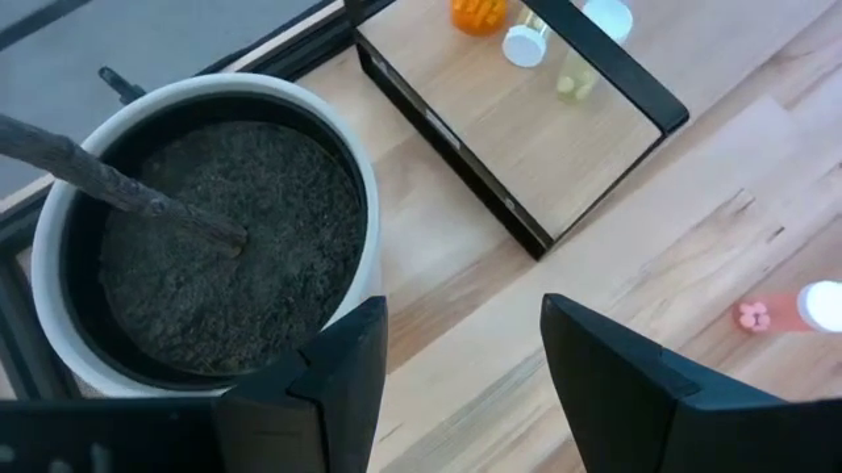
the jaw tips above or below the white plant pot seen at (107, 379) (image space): above
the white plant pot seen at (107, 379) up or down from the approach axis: down
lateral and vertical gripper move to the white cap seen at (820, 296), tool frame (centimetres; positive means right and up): (+19.8, -4.8)
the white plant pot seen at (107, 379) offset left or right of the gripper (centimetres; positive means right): -12.2
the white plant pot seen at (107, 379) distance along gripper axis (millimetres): 26
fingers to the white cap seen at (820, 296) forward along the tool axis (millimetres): 103
